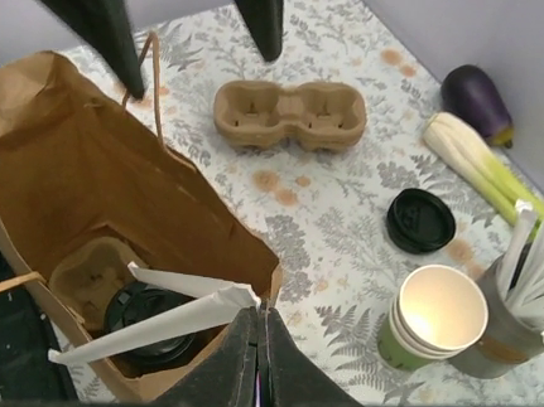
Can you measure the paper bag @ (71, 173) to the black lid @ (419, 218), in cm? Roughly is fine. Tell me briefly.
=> From the paper bag @ (71, 173) to the black lid @ (419, 218) it is 44 centimetres.
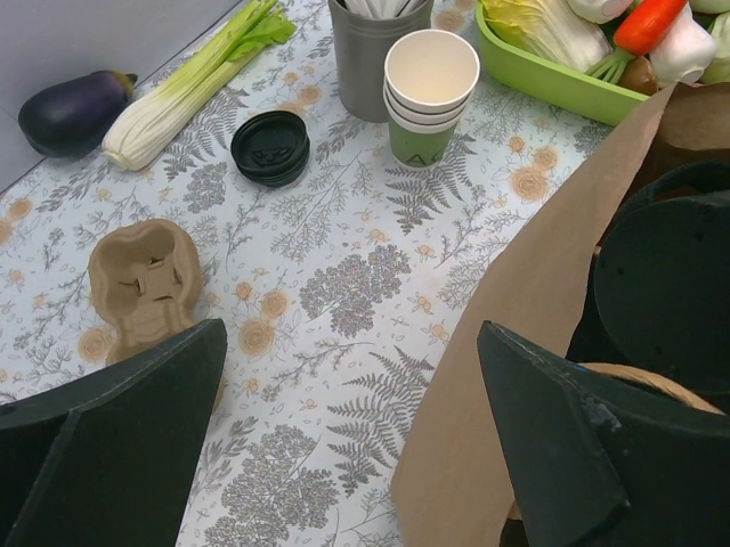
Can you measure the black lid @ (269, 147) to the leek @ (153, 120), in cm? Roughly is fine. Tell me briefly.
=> From the black lid @ (269, 147) to the leek @ (153, 120) it is 15 centimetres.
